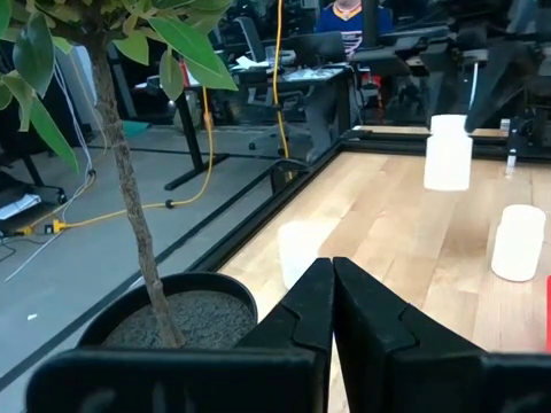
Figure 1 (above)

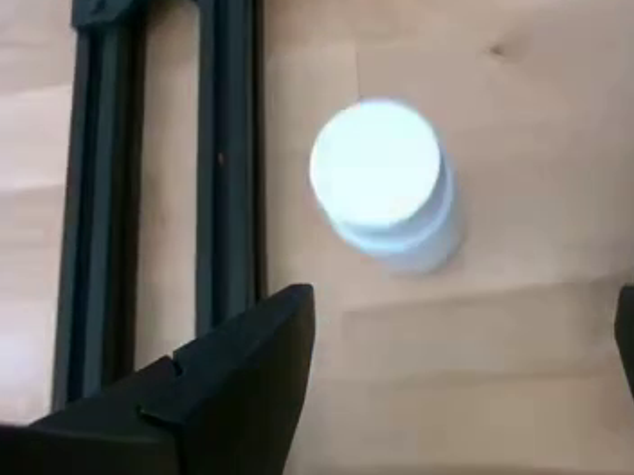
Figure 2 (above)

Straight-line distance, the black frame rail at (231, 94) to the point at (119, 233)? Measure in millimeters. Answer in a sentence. The direct distance between the black frame rail at (231, 94) and the point at (119, 233) works out to 68 mm.
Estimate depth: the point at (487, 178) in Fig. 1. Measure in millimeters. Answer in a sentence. Judging by eye, the point at (487, 178) in Fig. 1 is 552 mm from the camera.
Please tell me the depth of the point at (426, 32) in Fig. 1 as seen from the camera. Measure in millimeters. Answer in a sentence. In camera coordinates, the point at (426, 32) in Fig. 1 has a depth of 380 mm.
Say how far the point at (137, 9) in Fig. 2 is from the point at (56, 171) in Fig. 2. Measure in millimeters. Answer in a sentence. As the crow flies, the point at (137, 9) in Fig. 2 to the point at (56, 171) in Fig. 2 is 76 mm.
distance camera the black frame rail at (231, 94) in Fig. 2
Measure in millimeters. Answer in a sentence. Relative to the camera, the black frame rail at (231, 94) in Fig. 2 sits at a depth of 223 mm.
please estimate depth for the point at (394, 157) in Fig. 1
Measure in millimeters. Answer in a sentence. Looking through the camera, the point at (394, 157) in Fig. 1 is about 676 mm away.
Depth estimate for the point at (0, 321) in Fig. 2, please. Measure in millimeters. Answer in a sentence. Seen from the camera, the point at (0, 321) in Fig. 2 lies at a depth of 247 mm.
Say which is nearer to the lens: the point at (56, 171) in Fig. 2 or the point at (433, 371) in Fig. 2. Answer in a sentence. Between the point at (56, 171) in Fig. 2 and the point at (433, 371) in Fig. 2, the one closer to the camera is the point at (433, 371) in Fig. 2.
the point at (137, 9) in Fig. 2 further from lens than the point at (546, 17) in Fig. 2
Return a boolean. True
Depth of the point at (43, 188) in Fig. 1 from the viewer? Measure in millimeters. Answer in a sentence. Along the camera's viewing axis, the point at (43, 188) in Fig. 1 is 2763 mm out.
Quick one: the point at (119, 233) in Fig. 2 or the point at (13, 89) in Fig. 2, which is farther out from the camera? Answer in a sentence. Between the point at (13, 89) in Fig. 2 and the point at (119, 233) in Fig. 2, the greater distance from the camera belongs to the point at (13, 89) in Fig. 2.
